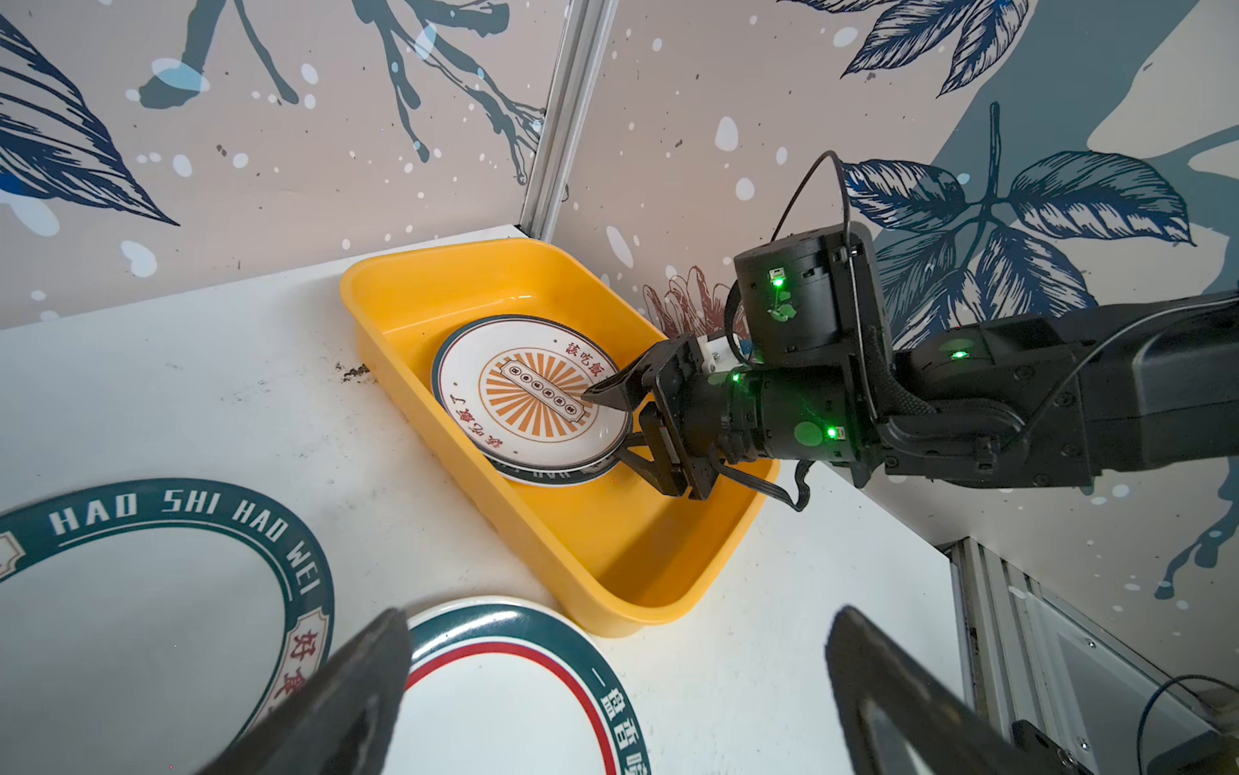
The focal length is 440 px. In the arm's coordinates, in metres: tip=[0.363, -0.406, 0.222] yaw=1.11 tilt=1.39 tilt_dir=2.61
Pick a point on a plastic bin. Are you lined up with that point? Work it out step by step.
Plastic bin: at (626, 553)
Going straight down, the gripper lands: below the picture
Gap right in the picture ≈ 0.086 m
Gap up in the picture ≈ 0.150 m
Picture right, in the arm's axes = (cos(yaw), sin(yaw)) = (cos(1.11), sin(1.11)) = (0.445, 0.896)
Picture up, in the arm's axes = (-sin(yaw), cos(yaw)) = (-0.896, 0.445)
Move = gap right × picture right + gap up × picture up = 0.086 × (0.445, 0.896) + 0.150 × (-0.896, 0.445) = (-0.096, 0.144) m
New position = tip + move = (0.363, -0.406) + (-0.096, 0.144) = (0.267, -0.262) m
Length of the move = √((-0.096)² + 0.144²) = 0.173 m
Lined up (within 0.02 m)? 0.173 ≥ 0.02, so no
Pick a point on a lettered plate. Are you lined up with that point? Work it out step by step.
Lettered plate: at (513, 372)
Going straight down, the gripper lands: below the picture
Gap right in the picture ≈ -0.034 m
Gap up in the picture ≈ 0.286 m
Picture right, in the arm's axes = (cos(yaw), sin(yaw)) = (cos(1.11), sin(1.11)) = (0.445, 0.896)
Picture up, in the arm's axes = (-sin(yaw), cos(yaw)) = (-0.896, 0.445)
Move = gap right × picture right + gap up × picture up = -0.034 × (0.445, 0.896) + 0.286 × (-0.896, 0.445) = (-0.271, 0.097) m
New position = tip + move = (0.363, -0.406) + (-0.271, 0.097) = (0.092, -0.309) m
Length of the move = √((-0.271)² + 0.097²) = 0.288 m
Lined up (within 0.02 m)? 0.288 ≥ 0.02, so no
